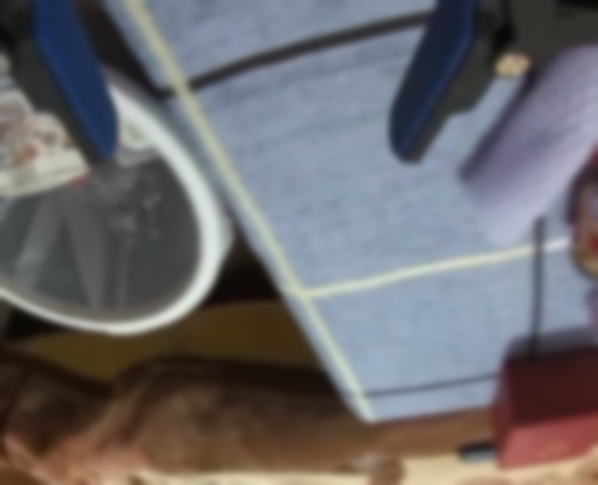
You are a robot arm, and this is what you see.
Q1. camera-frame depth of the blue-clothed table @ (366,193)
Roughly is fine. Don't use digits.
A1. twenty-four centimetres

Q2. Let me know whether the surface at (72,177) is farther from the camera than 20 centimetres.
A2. yep

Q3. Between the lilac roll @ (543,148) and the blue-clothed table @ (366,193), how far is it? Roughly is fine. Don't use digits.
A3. ten centimetres

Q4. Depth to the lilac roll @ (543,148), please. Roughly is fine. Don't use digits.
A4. eighteen centimetres

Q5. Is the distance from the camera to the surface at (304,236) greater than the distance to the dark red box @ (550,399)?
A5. nope

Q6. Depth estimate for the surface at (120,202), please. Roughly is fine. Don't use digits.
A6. thirty-two centimetres

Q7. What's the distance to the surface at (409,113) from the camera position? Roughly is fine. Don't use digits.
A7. ten centimetres

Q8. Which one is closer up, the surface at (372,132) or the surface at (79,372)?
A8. the surface at (372,132)

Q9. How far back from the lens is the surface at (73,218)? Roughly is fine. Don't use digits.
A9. thirty-nine centimetres

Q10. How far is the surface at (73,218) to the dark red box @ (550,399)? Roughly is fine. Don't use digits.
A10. forty-four centimetres

